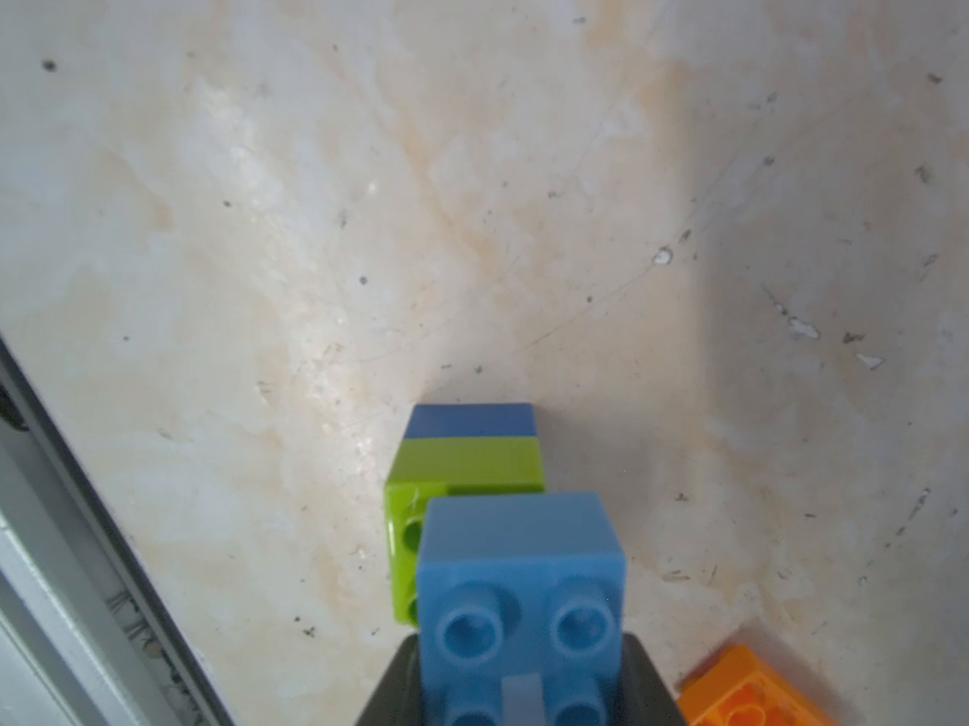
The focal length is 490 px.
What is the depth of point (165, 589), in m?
0.14
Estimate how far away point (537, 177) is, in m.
0.11
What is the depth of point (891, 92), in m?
0.11
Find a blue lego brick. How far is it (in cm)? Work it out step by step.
Position in the image: (498, 720)
Edge pixels: (420, 635), (620, 635)
Span in the image = 620 − 420 = 200 px
Real span ≈ 2.8 cm
Distance = focal length × real span ÷ span in the image = 490 × 2.8 ÷ 200 = 6.9 cm
